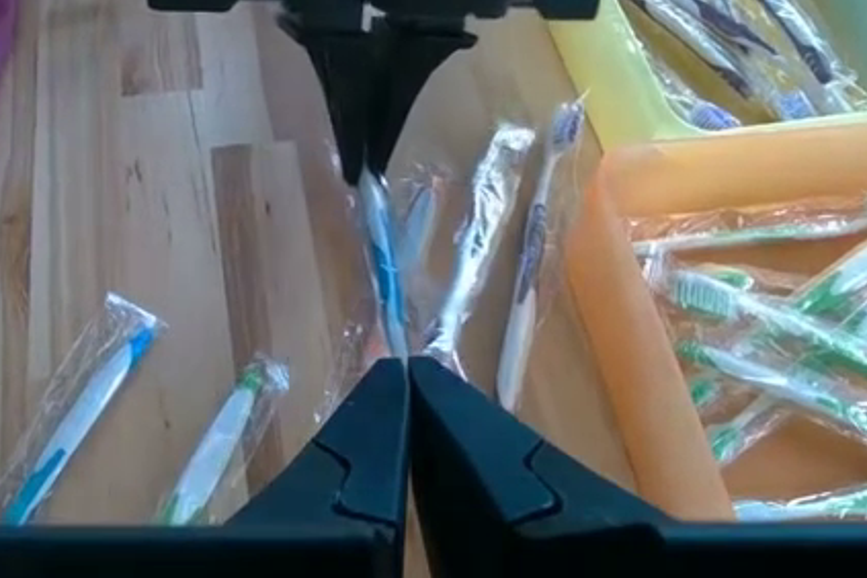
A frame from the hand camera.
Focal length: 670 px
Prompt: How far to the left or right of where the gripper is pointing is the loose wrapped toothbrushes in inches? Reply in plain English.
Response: Lining my fingers up with the loose wrapped toothbrushes takes a sideways move of 4.7 inches left.

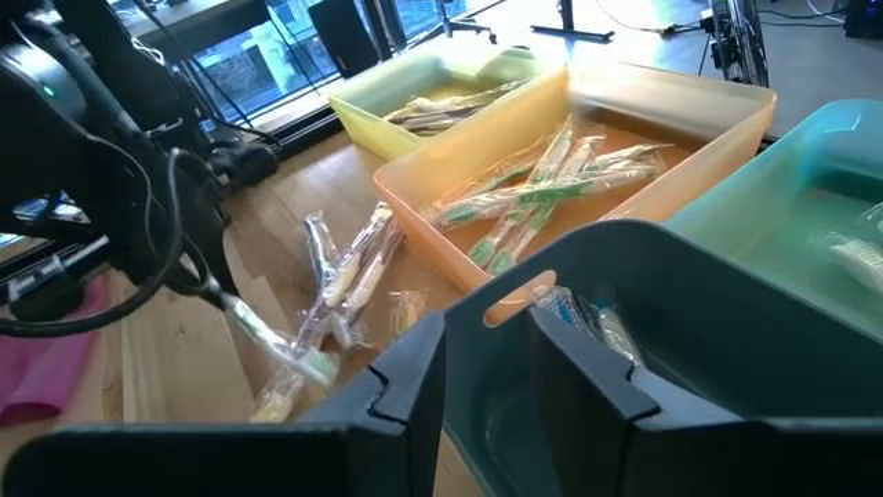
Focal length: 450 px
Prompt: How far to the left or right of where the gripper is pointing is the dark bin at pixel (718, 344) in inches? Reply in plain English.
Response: Lining my fingers up with the dark bin at pixel (718, 344) takes a sideways move of 4.7 inches right.

